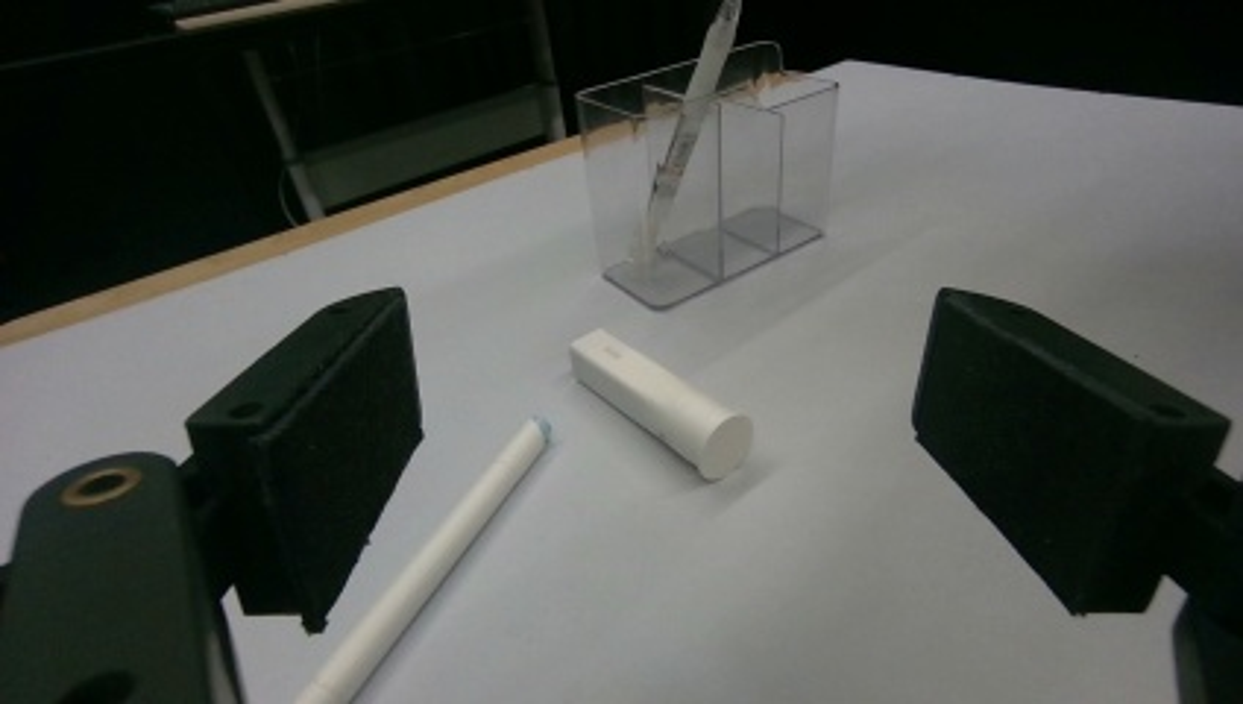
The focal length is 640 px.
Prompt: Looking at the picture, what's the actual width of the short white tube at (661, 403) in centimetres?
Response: 2.3 cm

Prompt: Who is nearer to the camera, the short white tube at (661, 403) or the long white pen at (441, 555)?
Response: the long white pen

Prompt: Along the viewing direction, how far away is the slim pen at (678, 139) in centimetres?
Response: 28.7 cm

